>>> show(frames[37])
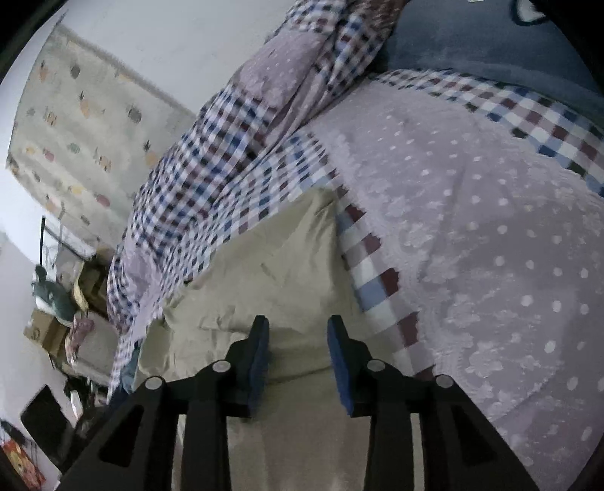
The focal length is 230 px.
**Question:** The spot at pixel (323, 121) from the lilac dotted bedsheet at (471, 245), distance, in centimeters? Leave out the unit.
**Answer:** 47.8

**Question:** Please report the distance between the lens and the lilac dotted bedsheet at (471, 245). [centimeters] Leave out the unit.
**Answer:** 15.5

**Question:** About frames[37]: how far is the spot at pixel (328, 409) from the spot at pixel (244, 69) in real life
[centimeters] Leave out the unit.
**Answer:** 75.2

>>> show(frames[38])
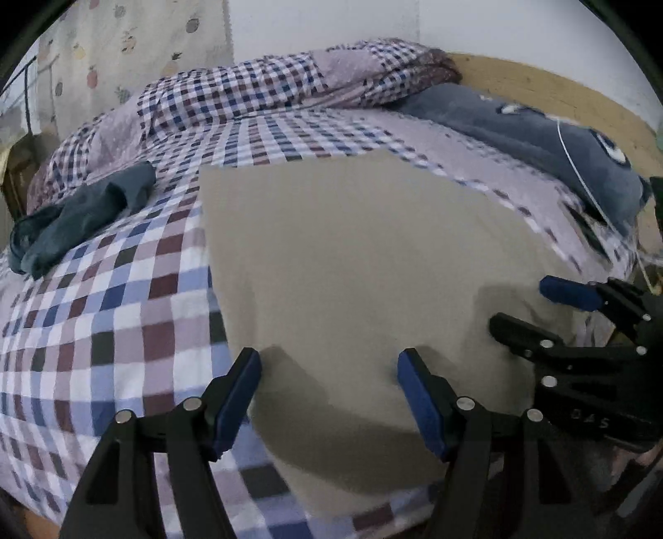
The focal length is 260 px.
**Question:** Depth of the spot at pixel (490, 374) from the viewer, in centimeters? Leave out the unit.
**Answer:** 11.6

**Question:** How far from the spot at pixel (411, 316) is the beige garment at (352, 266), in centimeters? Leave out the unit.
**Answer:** 5.0

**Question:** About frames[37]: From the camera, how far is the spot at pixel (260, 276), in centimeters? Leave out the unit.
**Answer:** 31.7

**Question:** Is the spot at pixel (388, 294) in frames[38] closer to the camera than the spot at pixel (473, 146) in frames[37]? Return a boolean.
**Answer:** True

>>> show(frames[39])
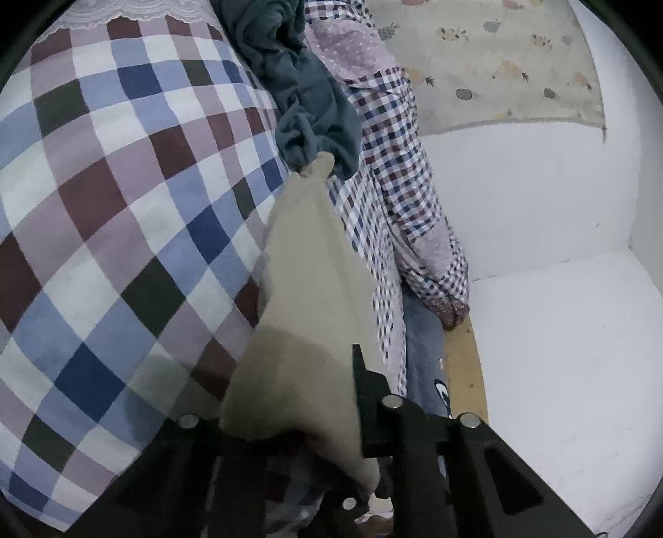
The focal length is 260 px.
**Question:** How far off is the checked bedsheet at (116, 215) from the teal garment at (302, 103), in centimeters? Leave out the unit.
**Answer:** 29.6

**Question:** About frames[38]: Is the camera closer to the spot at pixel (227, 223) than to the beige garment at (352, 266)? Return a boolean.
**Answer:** False

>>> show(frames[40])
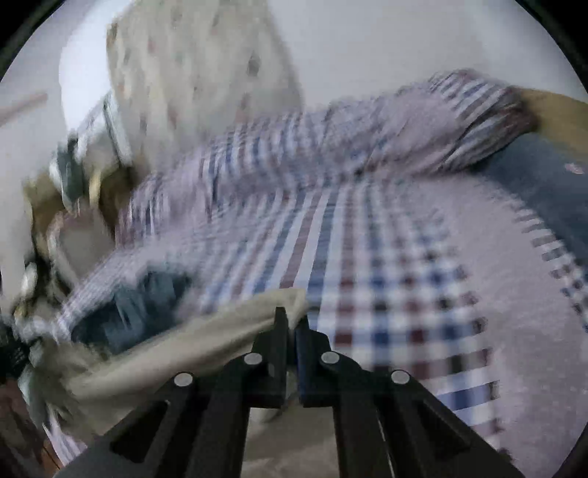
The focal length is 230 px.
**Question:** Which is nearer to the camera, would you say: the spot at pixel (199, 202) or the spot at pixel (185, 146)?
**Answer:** spot at pixel (199, 202)

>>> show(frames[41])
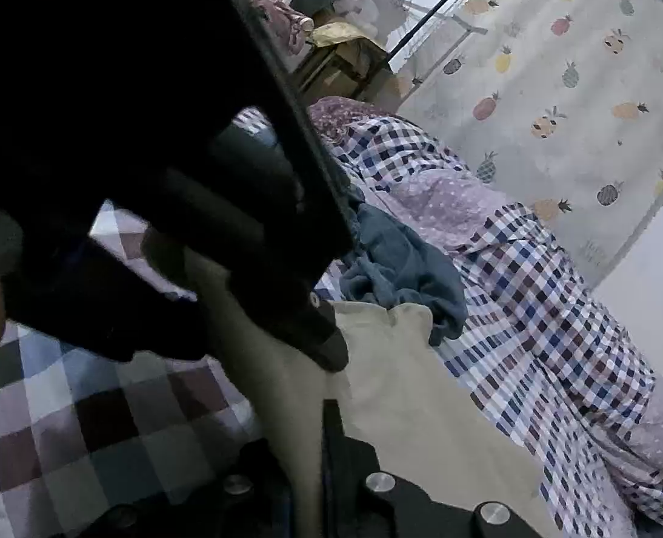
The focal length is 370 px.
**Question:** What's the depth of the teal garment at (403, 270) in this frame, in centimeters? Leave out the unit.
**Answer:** 44.3

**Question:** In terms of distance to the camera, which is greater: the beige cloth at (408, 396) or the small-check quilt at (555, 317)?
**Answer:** small-check quilt

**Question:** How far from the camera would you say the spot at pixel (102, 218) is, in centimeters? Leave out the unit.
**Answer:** 20.1

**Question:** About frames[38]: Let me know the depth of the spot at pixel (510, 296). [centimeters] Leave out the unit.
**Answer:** 14.7

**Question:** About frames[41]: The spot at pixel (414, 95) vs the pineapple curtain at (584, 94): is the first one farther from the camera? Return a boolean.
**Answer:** True

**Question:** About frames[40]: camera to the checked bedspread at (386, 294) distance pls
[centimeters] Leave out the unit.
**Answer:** 32.4

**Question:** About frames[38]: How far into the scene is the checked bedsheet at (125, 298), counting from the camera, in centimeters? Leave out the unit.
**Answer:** 14.8

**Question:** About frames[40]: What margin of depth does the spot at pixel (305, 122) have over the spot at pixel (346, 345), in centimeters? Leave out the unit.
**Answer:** 39.3

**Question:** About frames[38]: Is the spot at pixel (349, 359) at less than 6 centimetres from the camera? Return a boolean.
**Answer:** False

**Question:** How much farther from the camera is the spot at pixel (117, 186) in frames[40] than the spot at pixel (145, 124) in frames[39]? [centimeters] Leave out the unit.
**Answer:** 105.4

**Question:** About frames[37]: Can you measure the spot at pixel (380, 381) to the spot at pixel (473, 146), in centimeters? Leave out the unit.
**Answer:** 27.7

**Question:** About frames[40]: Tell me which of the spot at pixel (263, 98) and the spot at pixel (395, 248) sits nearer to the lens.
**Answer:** spot at pixel (395, 248)

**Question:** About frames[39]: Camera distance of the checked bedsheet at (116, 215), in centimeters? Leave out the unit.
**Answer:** 7.1

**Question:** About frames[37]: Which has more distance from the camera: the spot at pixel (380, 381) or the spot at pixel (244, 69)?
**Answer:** spot at pixel (244, 69)

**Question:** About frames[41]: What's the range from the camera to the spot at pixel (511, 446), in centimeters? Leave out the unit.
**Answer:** 30.6

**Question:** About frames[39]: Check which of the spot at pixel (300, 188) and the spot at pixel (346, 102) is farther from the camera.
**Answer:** spot at pixel (346, 102)

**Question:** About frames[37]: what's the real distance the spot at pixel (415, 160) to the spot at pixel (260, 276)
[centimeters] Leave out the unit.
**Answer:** 25.2

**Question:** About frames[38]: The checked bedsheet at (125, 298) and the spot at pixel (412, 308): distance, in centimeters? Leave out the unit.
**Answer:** 20.3

